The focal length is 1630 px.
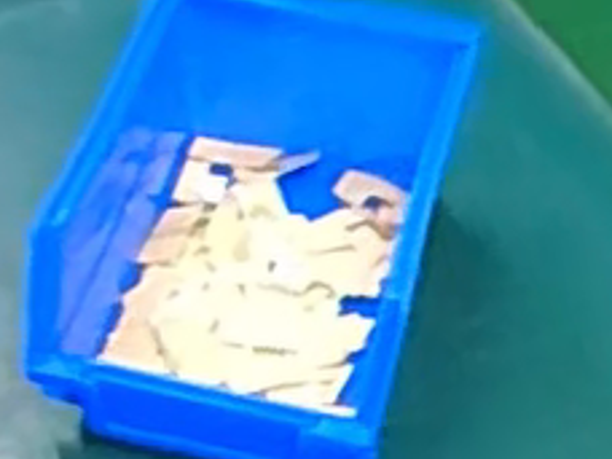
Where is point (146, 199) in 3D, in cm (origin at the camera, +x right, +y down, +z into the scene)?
(-5.4, -1.0, 55.7)

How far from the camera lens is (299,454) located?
477 millimetres

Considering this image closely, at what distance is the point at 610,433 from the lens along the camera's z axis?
20.16 inches

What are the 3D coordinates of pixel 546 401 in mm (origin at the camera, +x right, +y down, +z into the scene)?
(77, 55, 522)

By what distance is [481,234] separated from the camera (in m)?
0.554

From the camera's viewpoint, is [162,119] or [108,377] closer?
[108,377]

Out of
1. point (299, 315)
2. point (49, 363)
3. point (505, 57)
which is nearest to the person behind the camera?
point (49, 363)

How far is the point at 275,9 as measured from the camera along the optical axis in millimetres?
530

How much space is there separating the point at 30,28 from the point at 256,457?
227 millimetres

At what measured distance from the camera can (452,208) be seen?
55.7 centimetres

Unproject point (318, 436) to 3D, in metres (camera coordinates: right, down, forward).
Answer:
(0.004, 0.059, 0.469)

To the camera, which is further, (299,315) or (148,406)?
(299,315)

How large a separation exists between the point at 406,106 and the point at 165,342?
0.364 ft

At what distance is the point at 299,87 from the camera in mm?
550

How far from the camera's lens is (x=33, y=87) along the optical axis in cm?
61.3

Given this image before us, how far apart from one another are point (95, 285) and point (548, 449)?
0.501ft

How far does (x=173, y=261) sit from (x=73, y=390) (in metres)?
0.072

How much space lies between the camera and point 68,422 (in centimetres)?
50.5

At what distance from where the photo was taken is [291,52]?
53.5cm

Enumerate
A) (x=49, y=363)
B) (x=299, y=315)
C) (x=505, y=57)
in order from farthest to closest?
1. (x=505, y=57)
2. (x=299, y=315)
3. (x=49, y=363)

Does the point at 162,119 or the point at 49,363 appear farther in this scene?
the point at 162,119

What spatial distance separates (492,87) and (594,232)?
0.219ft

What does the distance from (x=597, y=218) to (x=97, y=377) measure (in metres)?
0.188
